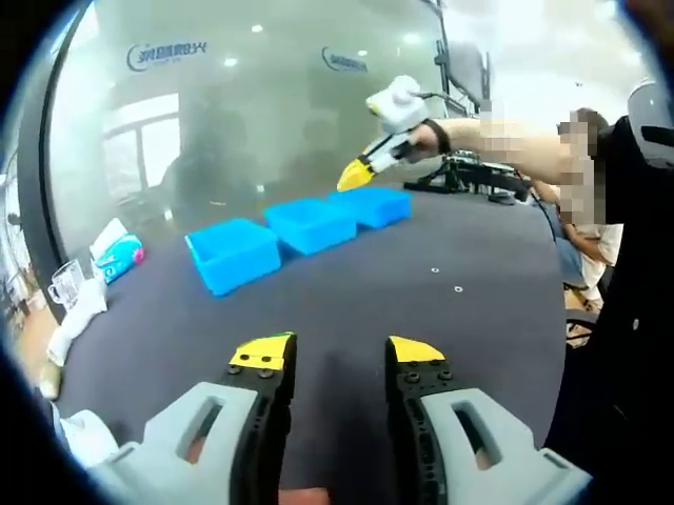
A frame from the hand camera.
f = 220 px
Prompt: Is the gap between the camera and the surface at column 308, row 361 smaller than 3 inches?
Response: No

Prompt: Is the surface at column 373, row 119 farther from the camera than the surface at column 260, row 182, or is it the other way around?
Response: The surface at column 373, row 119

Prompt: distance from the surface at column 235, row 303 to the surface at column 333, row 290?
Response: Approx. 4.7 inches

Prompt: From where this photo was taken, how far away is the surface at column 333, row 290?
Response: Approx. 10.2 inches

Prompt: distance camera the surface at column 235, row 303
Response: Approx. 9.4 inches

Prompt: Find the distance between the surface at column 398, row 345 and the camera.
Response: Approx. 3.7 inches

Prompt: How far from the camera would you say the surface at column 285, row 233 is?
Response: Approx. 14.6 inches

Prompt: What distance is there between the surface at column 260, row 182 and the surface at column 308, row 361?
Response: Approx. 21.6 inches

